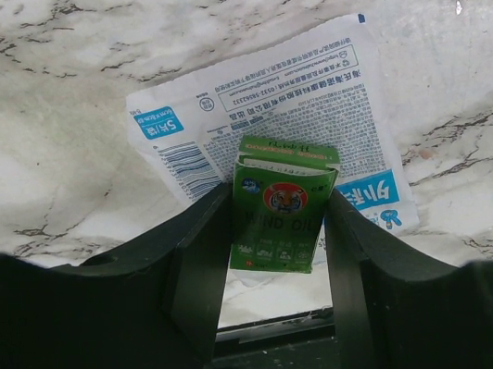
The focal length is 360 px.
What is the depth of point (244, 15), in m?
0.126
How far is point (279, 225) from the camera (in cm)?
13.2
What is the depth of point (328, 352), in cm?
23.8
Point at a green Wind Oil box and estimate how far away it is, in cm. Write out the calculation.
Location: (284, 179)
Edge pixels: (234, 201), (324, 213)
Size in pixels = sqrt((324 - 234)^2 + (213 - 201)^2) = 91 px
True size ≈ 3.2 cm
Distance from the camera = focal length * true size / size in pixels = 360 * 3.2 / 91 = 12.7 cm
